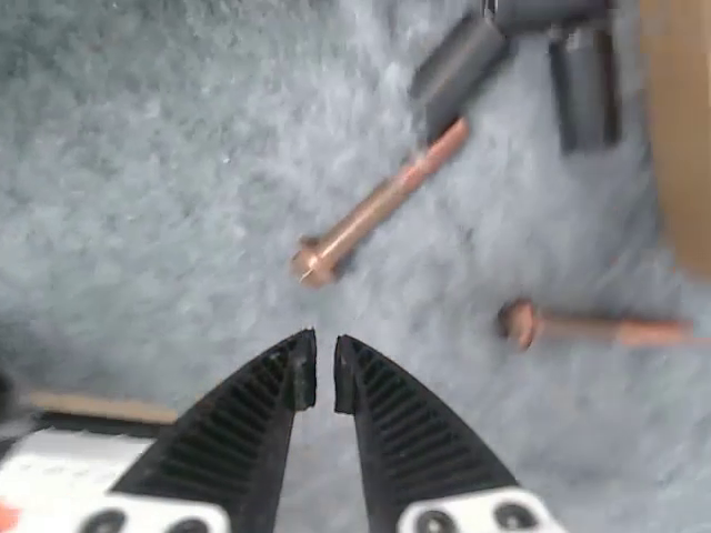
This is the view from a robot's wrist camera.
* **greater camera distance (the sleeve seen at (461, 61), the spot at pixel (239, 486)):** The sleeve seen at (461, 61).
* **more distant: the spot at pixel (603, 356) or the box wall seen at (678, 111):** The spot at pixel (603, 356).
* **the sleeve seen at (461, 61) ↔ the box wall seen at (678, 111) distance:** 8.0 cm.
